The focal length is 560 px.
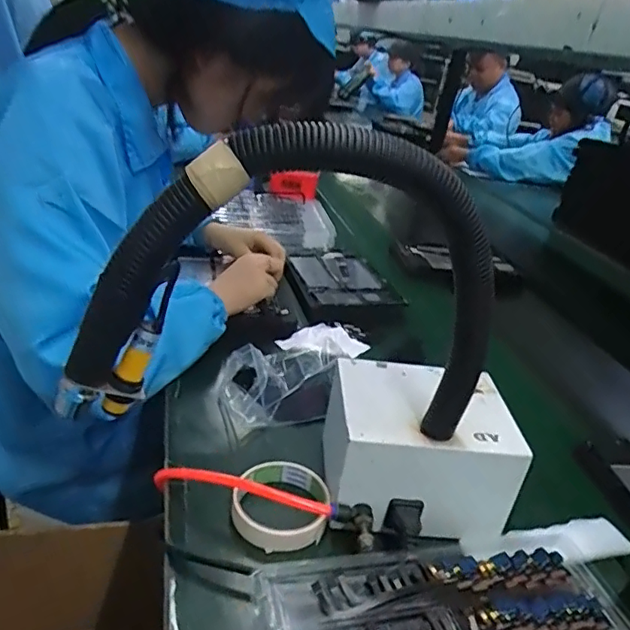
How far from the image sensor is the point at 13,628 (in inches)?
25.33

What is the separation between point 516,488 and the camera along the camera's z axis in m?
0.467

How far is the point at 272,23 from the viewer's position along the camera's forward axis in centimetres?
63.4

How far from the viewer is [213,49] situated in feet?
2.144

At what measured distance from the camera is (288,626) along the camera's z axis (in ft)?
1.232

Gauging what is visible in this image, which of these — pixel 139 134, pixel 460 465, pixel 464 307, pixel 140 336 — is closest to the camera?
pixel 140 336

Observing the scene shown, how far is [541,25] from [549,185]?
161.3 cm

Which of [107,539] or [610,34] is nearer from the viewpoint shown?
[610,34]

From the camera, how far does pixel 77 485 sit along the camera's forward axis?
0.851 meters

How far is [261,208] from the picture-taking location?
1161 mm

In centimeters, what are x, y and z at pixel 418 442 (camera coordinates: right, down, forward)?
(8.5, 10.5, 45.7)

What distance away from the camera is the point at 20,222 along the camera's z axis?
60.2 cm

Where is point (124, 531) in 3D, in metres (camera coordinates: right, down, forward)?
(-0.234, 0.266, 0.684)

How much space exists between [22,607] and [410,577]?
1.638 ft

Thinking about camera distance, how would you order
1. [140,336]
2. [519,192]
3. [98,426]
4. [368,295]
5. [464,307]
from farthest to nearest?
[519,192] → [368,295] → [98,426] → [464,307] → [140,336]

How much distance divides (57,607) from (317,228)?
76.5cm

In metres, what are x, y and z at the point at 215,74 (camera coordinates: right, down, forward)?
(-0.118, -0.283, 0.664)

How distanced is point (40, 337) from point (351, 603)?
395mm

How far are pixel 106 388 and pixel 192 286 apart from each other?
0.371 metres

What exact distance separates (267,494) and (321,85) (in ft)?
1.826

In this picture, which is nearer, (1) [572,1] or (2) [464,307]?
(2) [464,307]

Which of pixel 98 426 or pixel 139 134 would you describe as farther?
pixel 98 426

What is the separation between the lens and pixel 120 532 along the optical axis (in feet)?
2.239
